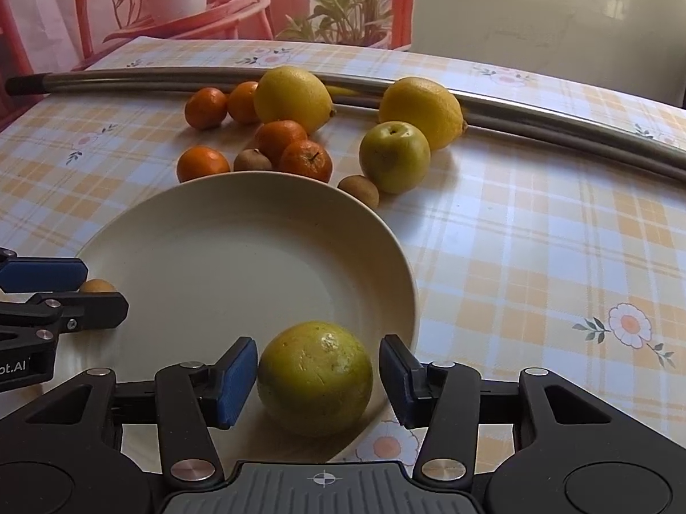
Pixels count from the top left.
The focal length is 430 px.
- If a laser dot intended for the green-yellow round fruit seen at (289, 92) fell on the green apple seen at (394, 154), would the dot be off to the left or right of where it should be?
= right
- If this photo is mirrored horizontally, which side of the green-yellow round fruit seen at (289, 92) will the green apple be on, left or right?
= left
